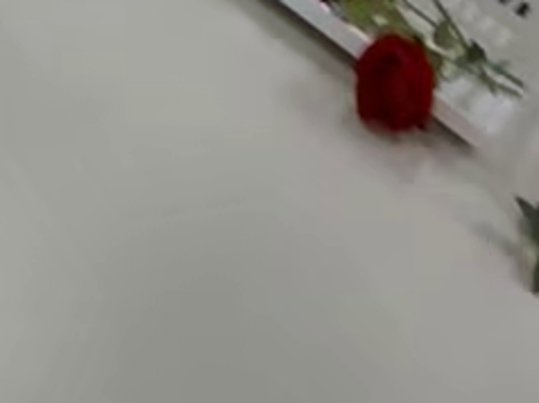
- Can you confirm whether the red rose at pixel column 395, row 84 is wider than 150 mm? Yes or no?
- no
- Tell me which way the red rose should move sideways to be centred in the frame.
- left
